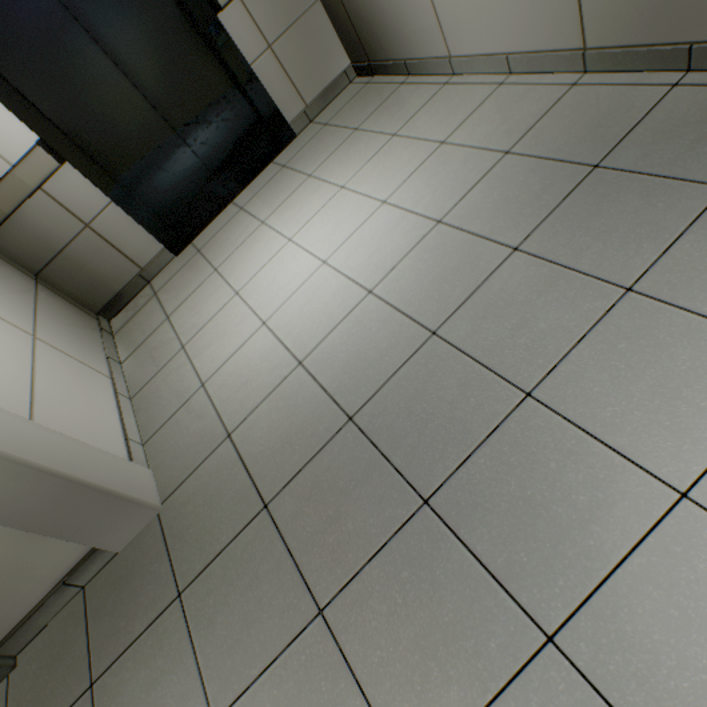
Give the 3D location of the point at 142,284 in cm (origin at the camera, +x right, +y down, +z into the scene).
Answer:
(-182, -58, 378)

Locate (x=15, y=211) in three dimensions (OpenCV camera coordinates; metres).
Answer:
(-2.37, -0.99, 3.12)

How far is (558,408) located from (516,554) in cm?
47

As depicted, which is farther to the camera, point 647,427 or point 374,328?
point 374,328

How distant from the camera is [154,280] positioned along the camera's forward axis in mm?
3775

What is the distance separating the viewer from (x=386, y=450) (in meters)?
1.59

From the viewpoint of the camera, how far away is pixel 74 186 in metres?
3.26

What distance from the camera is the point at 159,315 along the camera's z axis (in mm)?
3326

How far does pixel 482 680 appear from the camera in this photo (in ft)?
3.46

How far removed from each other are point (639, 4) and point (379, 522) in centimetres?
237

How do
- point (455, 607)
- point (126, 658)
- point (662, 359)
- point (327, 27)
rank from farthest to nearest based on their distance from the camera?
point (327, 27)
point (126, 658)
point (662, 359)
point (455, 607)

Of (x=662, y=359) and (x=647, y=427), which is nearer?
(x=647, y=427)

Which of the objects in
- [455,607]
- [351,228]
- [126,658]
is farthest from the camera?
[351,228]

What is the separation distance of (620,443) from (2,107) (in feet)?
12.9

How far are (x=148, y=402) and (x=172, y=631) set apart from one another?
56.5 inches

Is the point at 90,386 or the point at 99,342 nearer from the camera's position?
the point at 90,386

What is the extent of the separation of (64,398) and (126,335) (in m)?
1.26

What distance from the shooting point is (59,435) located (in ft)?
6.33

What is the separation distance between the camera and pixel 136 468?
218 centimetres

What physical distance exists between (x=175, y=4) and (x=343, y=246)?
2315mm

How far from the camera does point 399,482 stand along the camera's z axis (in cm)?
149

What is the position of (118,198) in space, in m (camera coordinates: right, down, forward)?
(-1.81, -1.19, 3.40)

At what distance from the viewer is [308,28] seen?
141 inches
